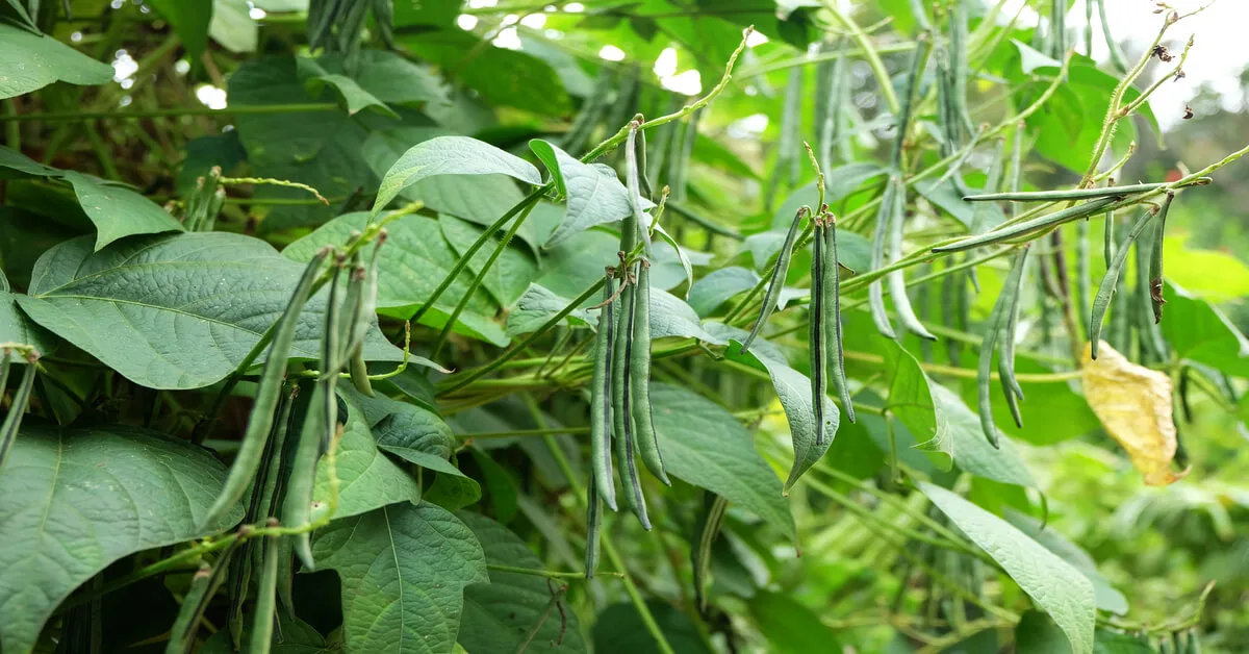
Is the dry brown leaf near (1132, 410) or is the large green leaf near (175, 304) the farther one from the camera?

The dry brown leaf

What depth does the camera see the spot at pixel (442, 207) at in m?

0.444m

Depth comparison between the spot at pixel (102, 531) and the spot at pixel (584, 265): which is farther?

The spot at pixel (584, 265)

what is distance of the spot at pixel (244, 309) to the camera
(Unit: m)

0.338m

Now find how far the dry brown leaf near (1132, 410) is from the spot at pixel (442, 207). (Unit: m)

0.329m

